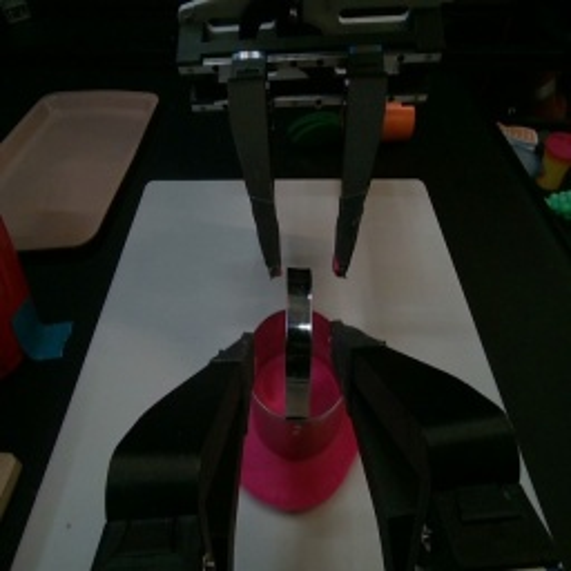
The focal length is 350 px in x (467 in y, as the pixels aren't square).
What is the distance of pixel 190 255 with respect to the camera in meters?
0.276

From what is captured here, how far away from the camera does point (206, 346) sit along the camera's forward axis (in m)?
0.229

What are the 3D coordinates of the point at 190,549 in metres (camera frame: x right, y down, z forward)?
(-0.019, 0.037, 0.066)

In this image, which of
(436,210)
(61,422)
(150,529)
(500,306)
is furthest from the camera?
(436,210)

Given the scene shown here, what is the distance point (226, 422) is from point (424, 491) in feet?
0.165

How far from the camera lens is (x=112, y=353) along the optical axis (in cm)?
22.7

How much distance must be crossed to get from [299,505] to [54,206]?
29.7 cm

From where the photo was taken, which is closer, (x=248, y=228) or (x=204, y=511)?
(x=204, y=511)

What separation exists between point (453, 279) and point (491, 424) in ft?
0.693

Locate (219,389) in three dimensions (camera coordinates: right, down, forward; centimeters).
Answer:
(-1.9, 2.0, 9.6)

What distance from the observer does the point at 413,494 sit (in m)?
0.103

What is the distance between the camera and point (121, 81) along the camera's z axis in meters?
0.463

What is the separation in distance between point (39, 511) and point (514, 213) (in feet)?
1.262

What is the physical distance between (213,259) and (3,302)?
13.2cm

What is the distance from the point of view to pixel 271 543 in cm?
16.7

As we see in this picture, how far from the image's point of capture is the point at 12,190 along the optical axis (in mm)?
329

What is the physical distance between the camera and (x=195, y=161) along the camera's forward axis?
356 mm

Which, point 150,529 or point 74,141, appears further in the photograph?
point 74,141

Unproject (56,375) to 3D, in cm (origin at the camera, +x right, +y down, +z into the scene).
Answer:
(-14.9, 4.1, 22.2)

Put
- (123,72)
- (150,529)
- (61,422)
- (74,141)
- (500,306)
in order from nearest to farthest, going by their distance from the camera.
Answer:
(150,529)
(61,422)
(500,306)
(74,141)
(123,72)

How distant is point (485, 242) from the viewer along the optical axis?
29.1cm

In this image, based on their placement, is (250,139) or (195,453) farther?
(250,139)

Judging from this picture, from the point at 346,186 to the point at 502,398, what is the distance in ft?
0.457
